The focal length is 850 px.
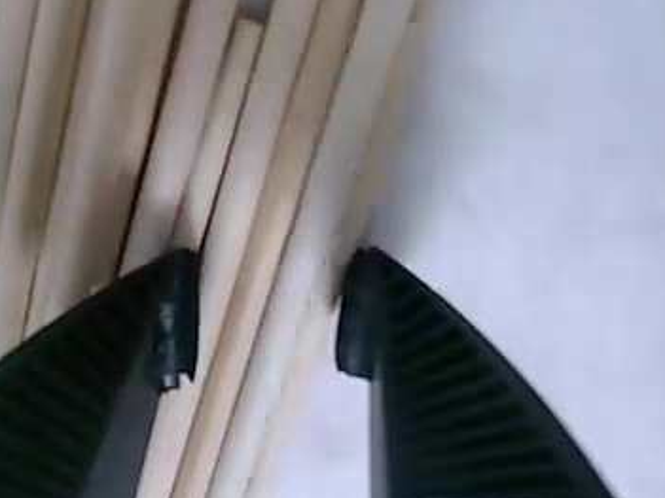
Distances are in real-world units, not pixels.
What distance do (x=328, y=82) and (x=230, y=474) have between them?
0.219 feet

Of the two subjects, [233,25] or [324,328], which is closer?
[233,25]

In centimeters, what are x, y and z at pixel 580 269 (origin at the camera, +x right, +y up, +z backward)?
(3.5, -0.3, -12.6)

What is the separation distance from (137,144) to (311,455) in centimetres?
5.9

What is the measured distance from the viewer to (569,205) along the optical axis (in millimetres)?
121

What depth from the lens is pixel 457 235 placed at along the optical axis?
123 millimetres

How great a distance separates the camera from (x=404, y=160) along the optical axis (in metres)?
0.116

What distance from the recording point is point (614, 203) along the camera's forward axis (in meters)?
0.121

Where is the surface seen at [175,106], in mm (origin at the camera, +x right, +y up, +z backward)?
(-21, 19, -110)

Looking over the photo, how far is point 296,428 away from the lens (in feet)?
0.449

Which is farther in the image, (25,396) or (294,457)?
(294,457)

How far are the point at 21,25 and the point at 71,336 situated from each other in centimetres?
3.9

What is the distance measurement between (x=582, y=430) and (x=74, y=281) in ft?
0.268

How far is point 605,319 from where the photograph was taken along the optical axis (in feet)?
0.429

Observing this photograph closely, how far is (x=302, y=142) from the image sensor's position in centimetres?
11.3

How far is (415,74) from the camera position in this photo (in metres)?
0.110

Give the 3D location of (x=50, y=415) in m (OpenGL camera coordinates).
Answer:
(-0.031, -0.019, -0.095)

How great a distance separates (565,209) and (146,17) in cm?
6.2

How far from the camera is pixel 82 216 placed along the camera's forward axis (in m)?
0.114
